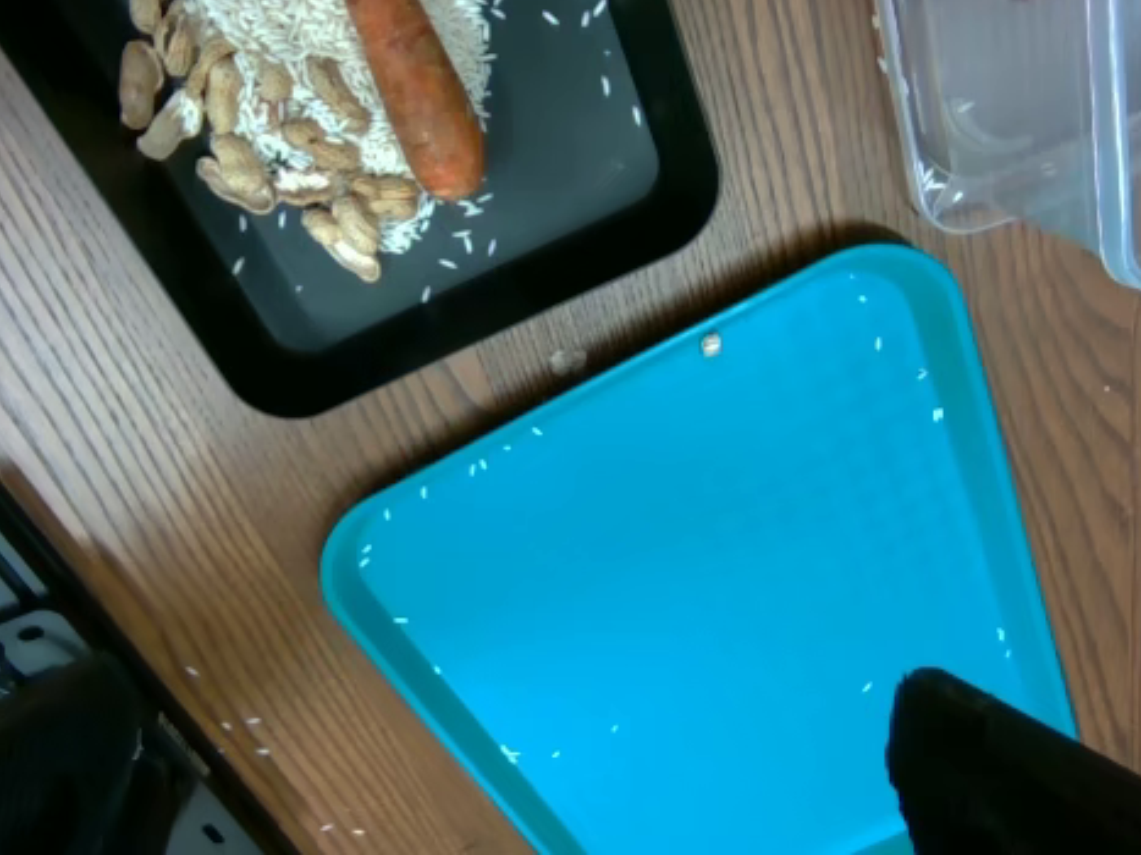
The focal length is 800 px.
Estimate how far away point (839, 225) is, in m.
0.320
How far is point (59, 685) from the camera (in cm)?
8.2
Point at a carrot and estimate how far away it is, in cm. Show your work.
Position in the image: (423, 96)
Edge pixels: (381, 95), (450, 65)
Apparent size = sqrt((450 - 381)**2 + (95 - 65)**2) = 75 px
Physical size ~ 2.4 cm
Depth = focal length * physical size / apparent size = 800 * 2.4 / 75 = 25.6 cm
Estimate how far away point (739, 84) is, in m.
0.292
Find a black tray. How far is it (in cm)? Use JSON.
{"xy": [602, 174], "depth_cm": 29.8}
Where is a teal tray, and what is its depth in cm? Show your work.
Position in the image: (646, 594)
Edge pixels: (464, 763), (1009, 478)
Apparent size = sqrt((1009 - 464)**2 + (763 - 478)**2) = 615 px
Physical size ~ 30.8 cm
Depth = focal length * physical size / apparent size = 800 * 30.8 / 615 = 40.1 cm
